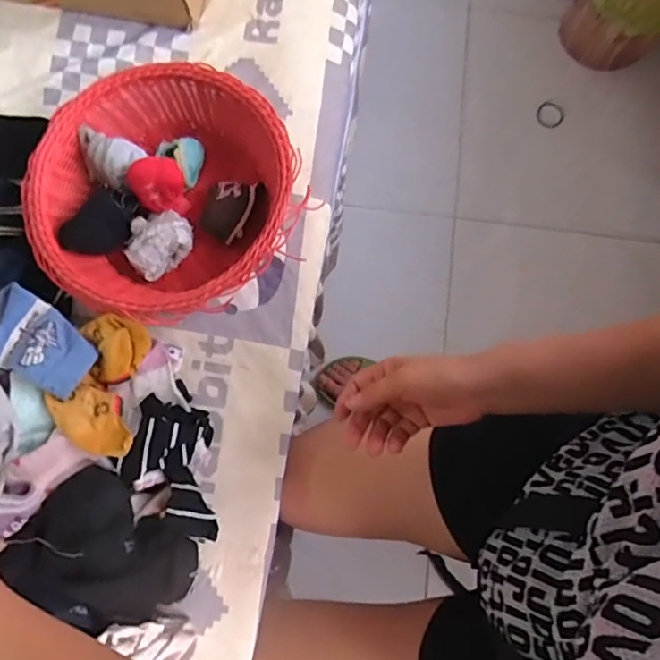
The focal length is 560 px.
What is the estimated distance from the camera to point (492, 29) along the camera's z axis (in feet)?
3.998

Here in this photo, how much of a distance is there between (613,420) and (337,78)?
508 mm

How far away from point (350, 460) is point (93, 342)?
309 mm

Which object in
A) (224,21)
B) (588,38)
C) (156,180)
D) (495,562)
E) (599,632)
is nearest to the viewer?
(599,632)

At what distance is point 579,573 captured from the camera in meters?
0.374

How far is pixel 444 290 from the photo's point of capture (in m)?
1.131

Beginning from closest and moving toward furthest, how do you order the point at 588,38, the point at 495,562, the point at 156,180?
the point at 495,562 → the point at 156,180 → the point at 588,38

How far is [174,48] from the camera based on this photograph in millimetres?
684

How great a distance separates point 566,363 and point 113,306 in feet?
1.355

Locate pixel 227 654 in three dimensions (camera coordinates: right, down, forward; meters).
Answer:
(-0.108, 0.333, 0.589)

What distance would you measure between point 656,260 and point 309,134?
0.850 meters

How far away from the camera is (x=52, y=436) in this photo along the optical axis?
20.48 inches

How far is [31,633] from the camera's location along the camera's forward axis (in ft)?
1.135

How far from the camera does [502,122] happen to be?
119.9 cm

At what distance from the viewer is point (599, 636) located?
0.925 ft

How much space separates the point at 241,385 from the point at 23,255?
0.281 m

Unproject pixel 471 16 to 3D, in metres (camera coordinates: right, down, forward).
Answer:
(0.304, -0.681, 1.218)

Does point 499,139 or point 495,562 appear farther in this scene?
point 499,139

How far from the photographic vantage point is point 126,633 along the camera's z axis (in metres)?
0.528

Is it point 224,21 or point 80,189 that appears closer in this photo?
point 80,189

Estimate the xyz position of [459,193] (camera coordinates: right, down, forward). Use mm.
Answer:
(257, -278, 1148)

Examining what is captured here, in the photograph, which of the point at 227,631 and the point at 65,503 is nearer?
the point at 65,503

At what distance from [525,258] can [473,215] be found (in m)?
0.157
